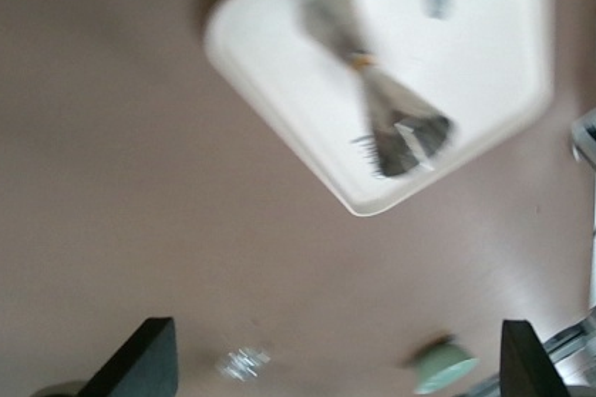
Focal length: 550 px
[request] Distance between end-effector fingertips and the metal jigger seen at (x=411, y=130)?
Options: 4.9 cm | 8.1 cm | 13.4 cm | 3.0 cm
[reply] 13.4 cm
